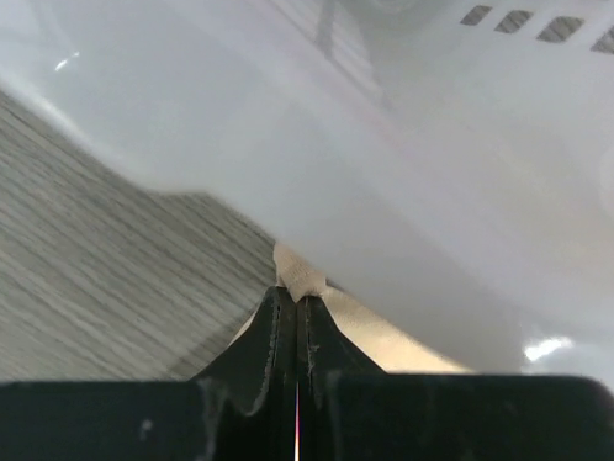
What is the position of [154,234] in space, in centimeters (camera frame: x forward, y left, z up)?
(14.6, 4.6, -0.1)

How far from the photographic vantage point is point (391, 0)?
0.419 ft

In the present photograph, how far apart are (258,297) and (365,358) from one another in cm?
7.1

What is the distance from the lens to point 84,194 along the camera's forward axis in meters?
0.140

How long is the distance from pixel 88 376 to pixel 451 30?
15.0 cm

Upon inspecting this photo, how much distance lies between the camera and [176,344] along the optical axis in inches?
6.22

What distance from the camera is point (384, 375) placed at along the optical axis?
0.113 feet

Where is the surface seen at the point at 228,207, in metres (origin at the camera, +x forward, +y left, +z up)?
(0.145, 0.023, 0.007)

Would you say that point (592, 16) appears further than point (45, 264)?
No

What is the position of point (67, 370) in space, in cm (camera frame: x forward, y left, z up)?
(15.7, 7.9, -4.6)

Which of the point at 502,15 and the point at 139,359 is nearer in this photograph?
the point at 502,15

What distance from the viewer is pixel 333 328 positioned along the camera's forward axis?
10.5cm

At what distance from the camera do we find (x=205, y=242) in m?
0.148

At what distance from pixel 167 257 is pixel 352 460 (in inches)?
4.98

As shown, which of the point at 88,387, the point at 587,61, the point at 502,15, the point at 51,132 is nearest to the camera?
the point at 88,387

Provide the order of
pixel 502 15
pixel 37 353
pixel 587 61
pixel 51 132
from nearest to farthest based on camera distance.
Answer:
pixel 587 61
pixel 502 15
pixel 51 132
pixel 37 353

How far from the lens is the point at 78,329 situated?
0.500 ft

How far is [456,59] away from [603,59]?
0.034 metres

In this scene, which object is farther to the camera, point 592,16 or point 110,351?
point 110,351

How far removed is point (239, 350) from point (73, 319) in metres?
0.085

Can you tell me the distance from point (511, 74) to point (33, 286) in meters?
0.142

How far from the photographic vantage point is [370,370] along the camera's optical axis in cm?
8.5

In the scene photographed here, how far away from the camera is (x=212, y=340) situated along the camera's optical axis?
0.522ft
